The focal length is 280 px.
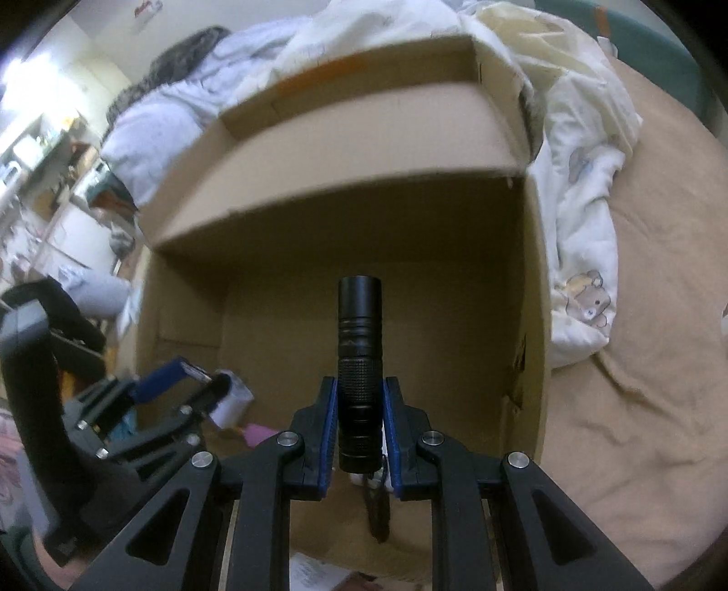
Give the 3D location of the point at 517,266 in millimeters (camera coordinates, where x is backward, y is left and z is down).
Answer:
(-131, -82, -26)

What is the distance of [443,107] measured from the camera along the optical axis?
14.0cm

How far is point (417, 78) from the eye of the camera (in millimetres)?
181

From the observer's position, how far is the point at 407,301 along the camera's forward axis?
0.207 metres

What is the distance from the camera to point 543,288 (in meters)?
0.085

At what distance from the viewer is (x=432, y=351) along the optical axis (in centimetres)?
19.4

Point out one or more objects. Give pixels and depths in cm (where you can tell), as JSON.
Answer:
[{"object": "black flashlight", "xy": [360, 364], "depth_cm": 11.2}, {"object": "rumpled duvet", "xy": [578, 191], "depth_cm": 17.8}, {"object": "tan bedsheet", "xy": [637, 409]}]

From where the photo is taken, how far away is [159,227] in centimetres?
20.2

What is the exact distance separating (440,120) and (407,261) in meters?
0.109

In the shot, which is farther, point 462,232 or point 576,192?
point 576,192

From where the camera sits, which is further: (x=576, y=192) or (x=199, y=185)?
(x=199, y=185)

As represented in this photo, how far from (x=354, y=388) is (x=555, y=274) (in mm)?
172

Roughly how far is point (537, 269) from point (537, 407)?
0.051 meters

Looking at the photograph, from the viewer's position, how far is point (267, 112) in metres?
0.235

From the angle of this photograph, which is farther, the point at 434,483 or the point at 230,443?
the point at 230,443

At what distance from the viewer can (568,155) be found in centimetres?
17.9

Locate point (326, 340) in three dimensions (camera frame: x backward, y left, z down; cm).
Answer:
(-22.8, 3.0, 2.1)

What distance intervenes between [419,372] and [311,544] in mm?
178
